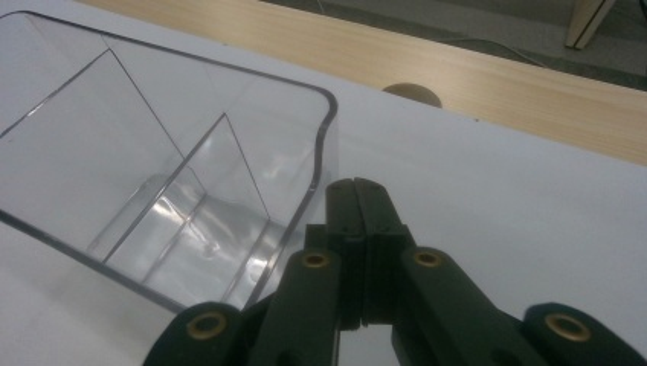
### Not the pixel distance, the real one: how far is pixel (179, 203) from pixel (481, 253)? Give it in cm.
Looks like 16.8 centimeters.

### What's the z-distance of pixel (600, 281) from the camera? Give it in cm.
I'd say 15.3 centimeters.

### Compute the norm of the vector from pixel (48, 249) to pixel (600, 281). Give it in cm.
Close to 28.1 centimeters.

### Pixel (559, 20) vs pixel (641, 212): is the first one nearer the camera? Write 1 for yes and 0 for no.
0

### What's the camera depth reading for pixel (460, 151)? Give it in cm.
About 19.9 centimeters.

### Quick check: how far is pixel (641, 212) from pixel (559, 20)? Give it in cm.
It comes to 162.4 centimeters.

